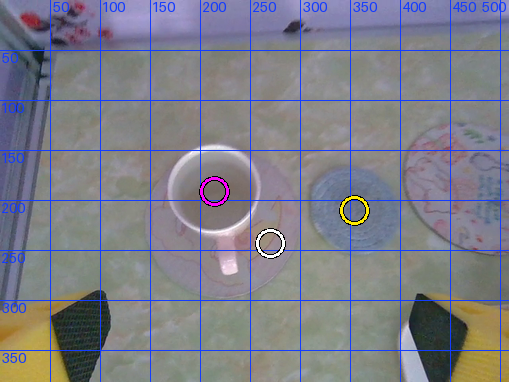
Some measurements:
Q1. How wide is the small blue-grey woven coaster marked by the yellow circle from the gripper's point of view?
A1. It's about 10.7 centimetres across.

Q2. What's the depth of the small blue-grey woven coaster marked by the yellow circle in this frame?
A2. Somewhere near 37.3 centimetres.

